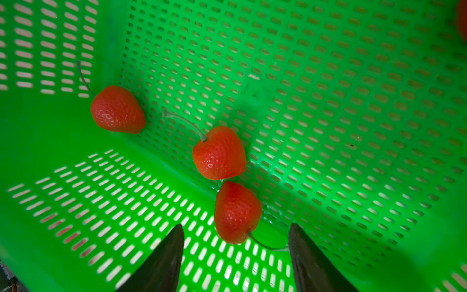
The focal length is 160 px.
Query: How wide is the strawberry at (237, 209) from the gripper's point of view?
[1] 4.3 cm
[2] 8.7 cm
Result: [1]
Query: Which is more close to camera, the green basket at (334, 82) or the strawberry at (237, 209)?
[1] the green basket
[2] the strawberry
Result: [1]
